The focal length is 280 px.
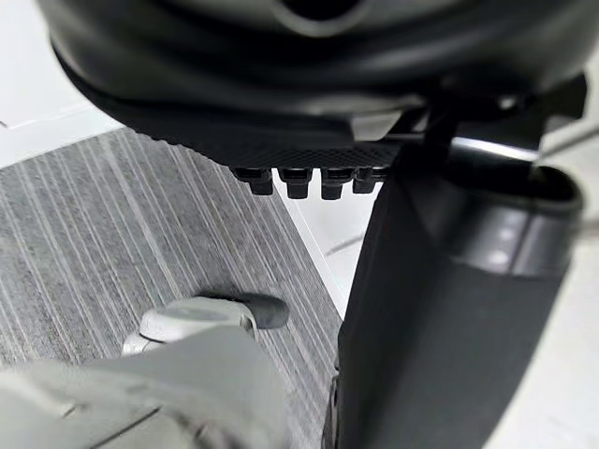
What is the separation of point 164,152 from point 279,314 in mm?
417

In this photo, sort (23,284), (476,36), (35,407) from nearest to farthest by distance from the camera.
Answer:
(476,36) < (35,407) < (23,284)

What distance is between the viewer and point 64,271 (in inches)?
20.72

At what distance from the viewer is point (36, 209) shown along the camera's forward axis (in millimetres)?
529

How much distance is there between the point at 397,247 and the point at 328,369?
2.046 feet

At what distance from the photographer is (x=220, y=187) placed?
1.963 ft

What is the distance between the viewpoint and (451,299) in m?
0.04

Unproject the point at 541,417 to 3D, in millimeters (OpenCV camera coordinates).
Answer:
(162, 126, 194)

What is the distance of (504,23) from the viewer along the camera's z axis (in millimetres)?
37

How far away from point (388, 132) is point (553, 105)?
0.03 metres

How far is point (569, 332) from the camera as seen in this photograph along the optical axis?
147 mm

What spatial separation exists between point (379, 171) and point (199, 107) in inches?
2.45

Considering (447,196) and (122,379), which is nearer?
(447,196)

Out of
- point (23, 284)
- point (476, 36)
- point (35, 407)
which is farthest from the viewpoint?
point (23, 284)

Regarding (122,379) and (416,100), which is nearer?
(416,100)

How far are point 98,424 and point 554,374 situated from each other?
26.4 centimetres

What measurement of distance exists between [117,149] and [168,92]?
0.66 meters

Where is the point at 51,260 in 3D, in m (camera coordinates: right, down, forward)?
(-0.488, 0.041, 0.524)

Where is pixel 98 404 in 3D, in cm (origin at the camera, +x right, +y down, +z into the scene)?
(-12.6, 9.8, 16.5)

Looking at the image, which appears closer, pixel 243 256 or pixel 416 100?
pixel 416 100

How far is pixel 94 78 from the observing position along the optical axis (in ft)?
0.17

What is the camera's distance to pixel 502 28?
0.121 ft

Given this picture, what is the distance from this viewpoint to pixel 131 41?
1.70 inches
